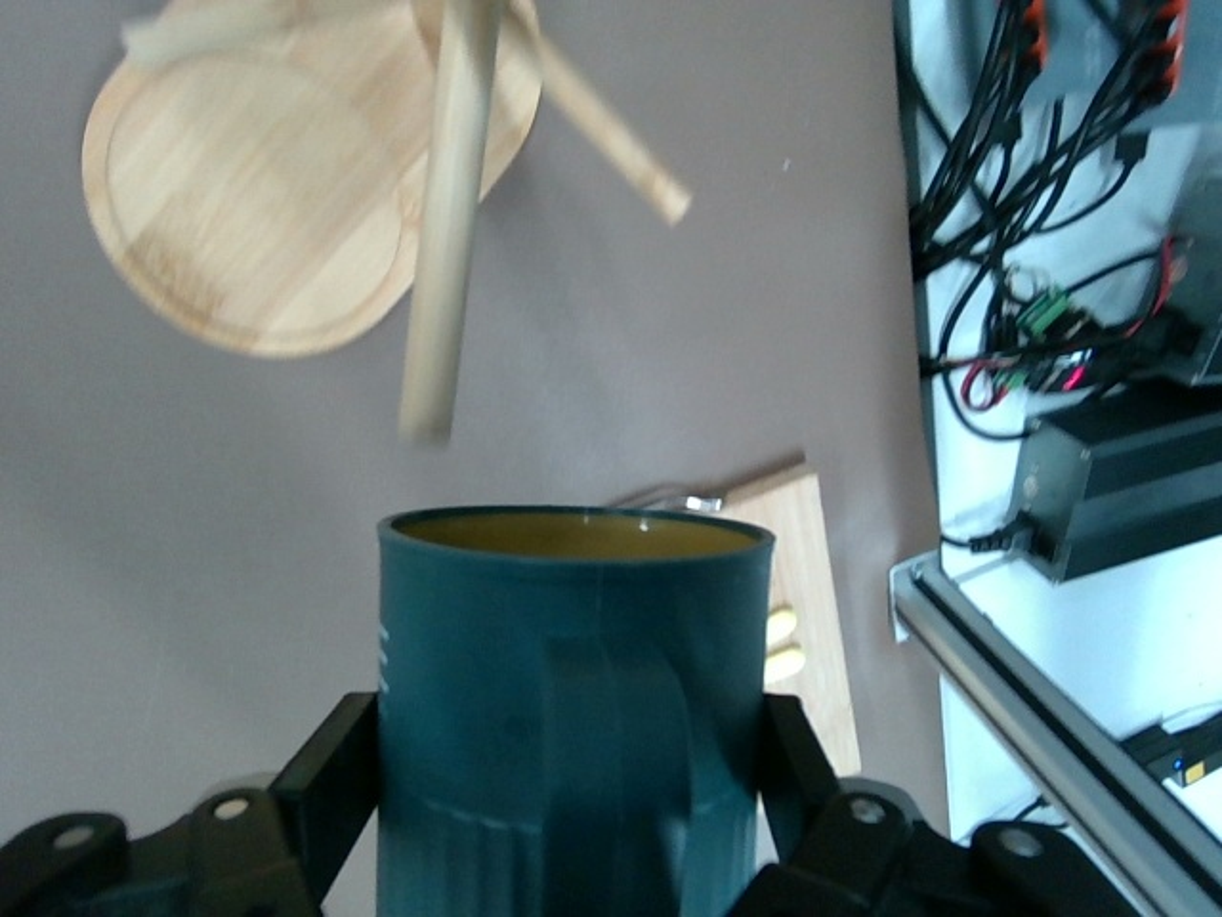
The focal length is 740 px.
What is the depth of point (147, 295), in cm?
33.1
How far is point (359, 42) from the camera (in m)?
0.305
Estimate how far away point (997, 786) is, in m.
0.762
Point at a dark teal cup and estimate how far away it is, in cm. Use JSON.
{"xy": [569, 702], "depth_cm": 10.1}
